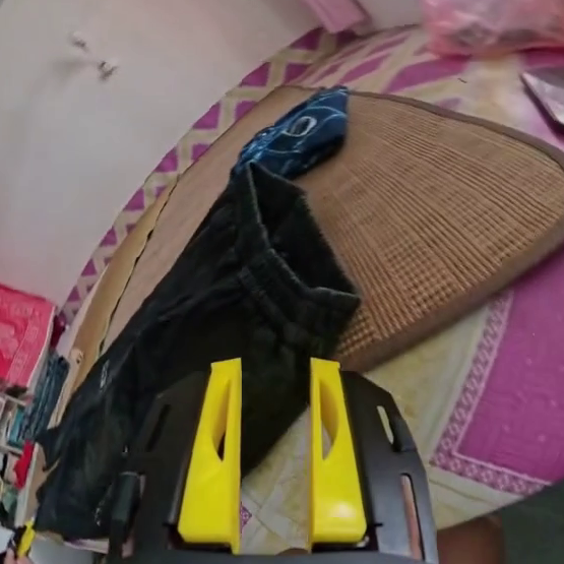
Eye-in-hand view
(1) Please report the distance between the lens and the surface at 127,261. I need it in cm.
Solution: 138.4 cm.
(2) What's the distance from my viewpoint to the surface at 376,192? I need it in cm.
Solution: 32.8 cm.
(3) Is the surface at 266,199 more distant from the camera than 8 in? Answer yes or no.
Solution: Yes.
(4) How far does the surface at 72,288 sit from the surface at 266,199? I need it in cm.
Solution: 286.0 cm.
